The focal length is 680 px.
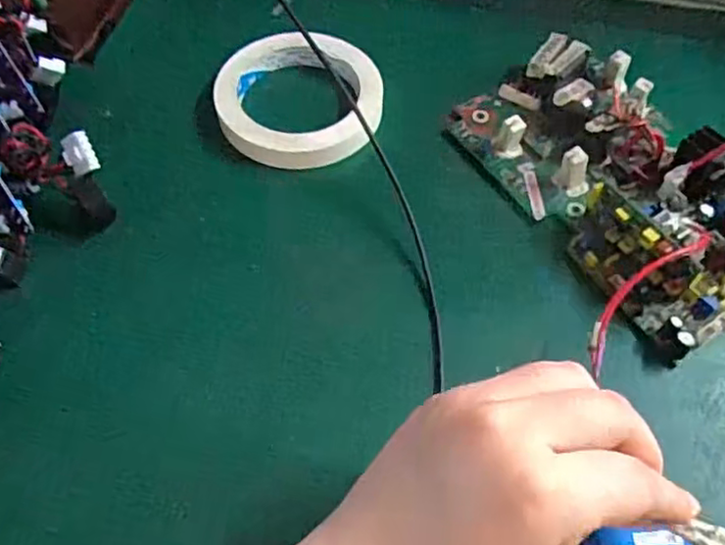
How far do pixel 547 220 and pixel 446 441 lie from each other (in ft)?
0.686

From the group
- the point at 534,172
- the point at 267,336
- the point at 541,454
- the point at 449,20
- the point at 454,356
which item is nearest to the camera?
the point at 541,454

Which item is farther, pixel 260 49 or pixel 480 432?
pixel 260 49

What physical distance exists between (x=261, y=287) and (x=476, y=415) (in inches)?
9.86

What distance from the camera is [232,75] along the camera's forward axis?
42.5cm

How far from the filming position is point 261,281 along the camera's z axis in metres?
0.434

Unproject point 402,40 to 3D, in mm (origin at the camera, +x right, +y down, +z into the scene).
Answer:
(30, -175, 511)

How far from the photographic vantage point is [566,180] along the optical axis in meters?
0.390

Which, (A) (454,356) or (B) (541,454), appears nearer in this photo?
(B) (541,454)

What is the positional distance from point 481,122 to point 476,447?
0.876 feet

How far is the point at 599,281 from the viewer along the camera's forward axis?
36.0cm

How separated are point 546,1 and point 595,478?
404 mm

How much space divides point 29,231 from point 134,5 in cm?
21.6

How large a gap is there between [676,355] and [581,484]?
175 mm

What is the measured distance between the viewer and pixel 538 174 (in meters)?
0.398

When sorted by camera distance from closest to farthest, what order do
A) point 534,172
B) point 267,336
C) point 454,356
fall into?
point 454,356 → point 534,172 → point 267,336

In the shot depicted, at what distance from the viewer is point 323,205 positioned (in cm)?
41.6

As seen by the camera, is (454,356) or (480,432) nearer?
(480,432)

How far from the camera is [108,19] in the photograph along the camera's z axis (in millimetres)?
469

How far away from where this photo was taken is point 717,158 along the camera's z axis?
367mm

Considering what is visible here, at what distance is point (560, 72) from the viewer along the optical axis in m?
0.412

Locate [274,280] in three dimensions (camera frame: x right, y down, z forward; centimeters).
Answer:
(-5.6, 0.5, 43.0)

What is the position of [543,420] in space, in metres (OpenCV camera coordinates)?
(0.057, 0.046, 0.211)
